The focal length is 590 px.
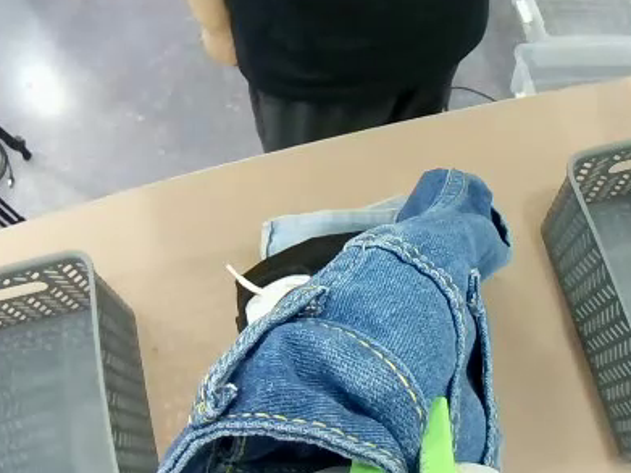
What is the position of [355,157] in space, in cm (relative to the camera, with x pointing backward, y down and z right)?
(-63.7, -8.7, 4.3)

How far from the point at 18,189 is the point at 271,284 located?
1505mm

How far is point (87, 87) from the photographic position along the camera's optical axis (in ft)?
5.939

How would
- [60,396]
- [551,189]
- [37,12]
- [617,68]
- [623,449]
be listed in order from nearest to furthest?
[623,449] → [60,396] → [551,189] → [617,68] → [37,12]

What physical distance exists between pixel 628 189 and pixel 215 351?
0.478m

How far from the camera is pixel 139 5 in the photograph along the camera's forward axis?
1941 millimetres

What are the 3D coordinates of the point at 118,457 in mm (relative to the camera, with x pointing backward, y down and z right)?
(-424, 173, -160)

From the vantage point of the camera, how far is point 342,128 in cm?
83.0

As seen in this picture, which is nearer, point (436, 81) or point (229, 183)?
point (229, 183)

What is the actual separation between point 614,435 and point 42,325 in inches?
23.81

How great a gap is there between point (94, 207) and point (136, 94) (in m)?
1.260

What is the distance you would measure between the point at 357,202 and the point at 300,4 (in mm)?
229

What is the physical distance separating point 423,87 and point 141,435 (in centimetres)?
59.5

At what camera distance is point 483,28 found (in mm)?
744

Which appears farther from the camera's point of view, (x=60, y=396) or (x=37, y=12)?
(x=37, y=12)

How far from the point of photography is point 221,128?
170.5 centimetres

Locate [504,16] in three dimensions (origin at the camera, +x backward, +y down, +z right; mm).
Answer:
(-1829, -759, 630)

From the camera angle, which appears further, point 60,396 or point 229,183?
point 229,183

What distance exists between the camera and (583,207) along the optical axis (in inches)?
18.25

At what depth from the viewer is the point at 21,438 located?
53.9 cm

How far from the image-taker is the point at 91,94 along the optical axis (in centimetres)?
179.9

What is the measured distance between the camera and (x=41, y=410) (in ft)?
1.802

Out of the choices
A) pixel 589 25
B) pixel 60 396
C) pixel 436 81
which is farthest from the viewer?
pixel 589 25
